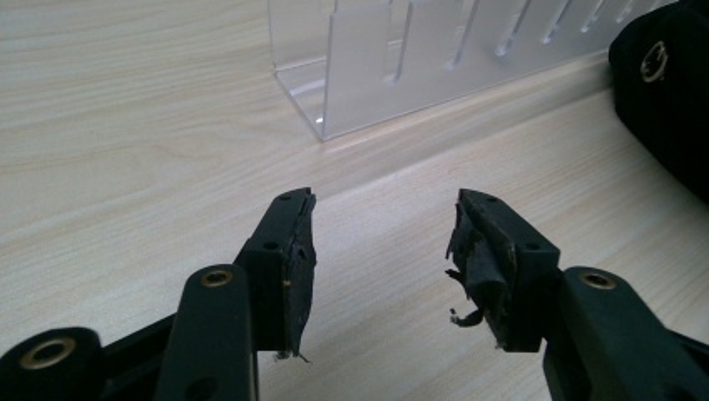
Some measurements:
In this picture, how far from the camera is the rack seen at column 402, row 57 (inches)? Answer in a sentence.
The rack seen at column 402, row 57 lies at roughly 6.9in from the camera.
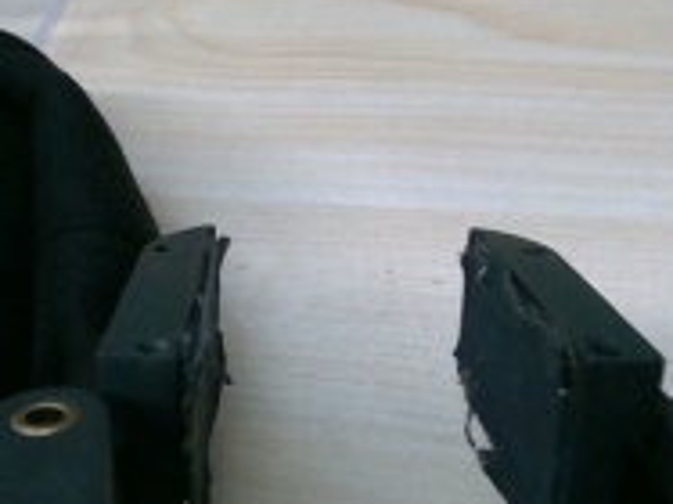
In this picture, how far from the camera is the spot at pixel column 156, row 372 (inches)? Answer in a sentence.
The spot at pixel column 156, row 372 lies at roughly 2.8in from the camera.
